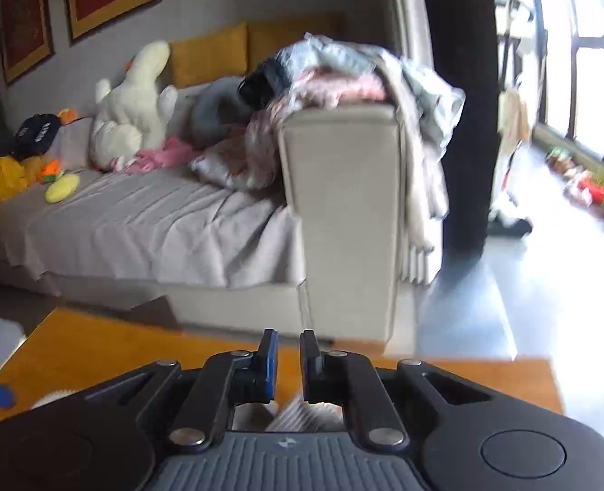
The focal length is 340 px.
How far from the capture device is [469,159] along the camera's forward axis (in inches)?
41.07

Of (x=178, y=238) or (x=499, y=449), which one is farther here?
(x=178, y=238)

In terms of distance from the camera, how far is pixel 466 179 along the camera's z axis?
1.076m

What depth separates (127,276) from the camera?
2.650 ft

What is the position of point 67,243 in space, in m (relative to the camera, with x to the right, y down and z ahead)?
(-0.690, -0.014, 0.817)

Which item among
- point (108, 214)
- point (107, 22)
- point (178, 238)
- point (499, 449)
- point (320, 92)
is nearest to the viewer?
point (499, 449)

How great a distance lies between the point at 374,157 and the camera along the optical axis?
603mm

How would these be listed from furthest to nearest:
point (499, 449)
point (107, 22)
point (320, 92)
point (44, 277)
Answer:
point (107, 22)
point (44, 277)
point (320, 92)
point (499, 449)

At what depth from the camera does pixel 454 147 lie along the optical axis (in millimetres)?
1029

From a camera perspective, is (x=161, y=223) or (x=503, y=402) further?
(x=161, y=223)

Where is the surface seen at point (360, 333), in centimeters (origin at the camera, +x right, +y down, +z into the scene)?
(14.3, 21.2, 78.7)

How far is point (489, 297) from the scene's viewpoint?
47.79 inches

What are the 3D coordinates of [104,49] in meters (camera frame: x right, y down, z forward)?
(-1.028, -1.061, 1.333)

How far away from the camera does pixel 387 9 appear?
774 millimetres

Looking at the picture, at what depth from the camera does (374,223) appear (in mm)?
655

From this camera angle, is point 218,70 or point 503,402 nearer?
point 503,402

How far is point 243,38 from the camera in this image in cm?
121.4

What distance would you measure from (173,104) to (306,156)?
33.74 inches

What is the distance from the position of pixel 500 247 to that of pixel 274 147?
1.439 meters

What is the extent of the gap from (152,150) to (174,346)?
1.059 meters

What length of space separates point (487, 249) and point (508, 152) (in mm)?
507

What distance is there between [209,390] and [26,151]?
1975 millimetres

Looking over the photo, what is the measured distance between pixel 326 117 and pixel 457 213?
76.3cm
